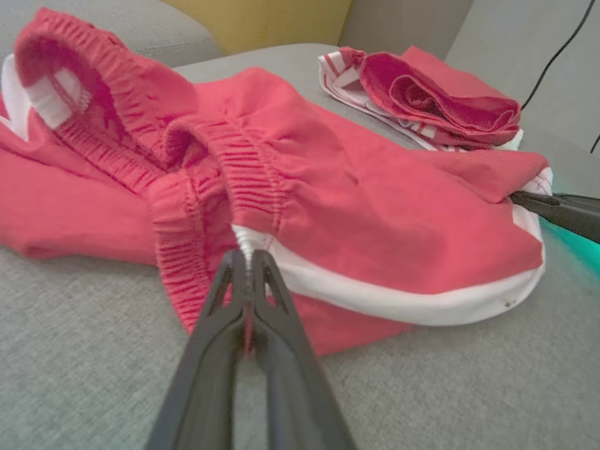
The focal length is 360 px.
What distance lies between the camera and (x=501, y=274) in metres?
0.17

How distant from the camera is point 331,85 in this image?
328 mm

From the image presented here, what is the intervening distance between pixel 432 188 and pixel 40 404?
0.18 metres

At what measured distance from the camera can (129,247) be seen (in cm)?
13.2

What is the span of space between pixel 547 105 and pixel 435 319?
0.98 m

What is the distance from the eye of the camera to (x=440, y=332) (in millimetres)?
165

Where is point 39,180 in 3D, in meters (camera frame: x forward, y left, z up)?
(0.131, 0.106, 0.019)

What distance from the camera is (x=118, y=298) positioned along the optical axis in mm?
127

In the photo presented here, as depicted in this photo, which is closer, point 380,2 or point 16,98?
point 16,98

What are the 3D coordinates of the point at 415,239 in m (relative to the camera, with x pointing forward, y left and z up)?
(0.155, -0.047, -0.006)

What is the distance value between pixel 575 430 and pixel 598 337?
0.236 feet

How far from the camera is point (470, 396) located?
0.15 metres

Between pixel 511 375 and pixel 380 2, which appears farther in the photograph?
pixel 380 2

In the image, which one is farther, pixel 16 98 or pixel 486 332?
pixel 486 332

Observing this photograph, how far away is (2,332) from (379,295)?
0.438ft

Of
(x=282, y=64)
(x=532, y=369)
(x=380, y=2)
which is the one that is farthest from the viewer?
(x=380, y=2)

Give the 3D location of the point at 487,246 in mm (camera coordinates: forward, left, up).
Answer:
(173, -84, -10)

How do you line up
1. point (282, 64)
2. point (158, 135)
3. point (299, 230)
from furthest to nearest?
point (282, 64), point (158, 135), point (299, 230)

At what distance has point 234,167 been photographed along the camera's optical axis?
0.375ft

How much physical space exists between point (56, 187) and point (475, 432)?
188 millimetres

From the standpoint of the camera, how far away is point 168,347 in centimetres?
12.0

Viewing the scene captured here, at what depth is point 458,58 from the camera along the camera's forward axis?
976 mm

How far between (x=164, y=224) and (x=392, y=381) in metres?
0.10
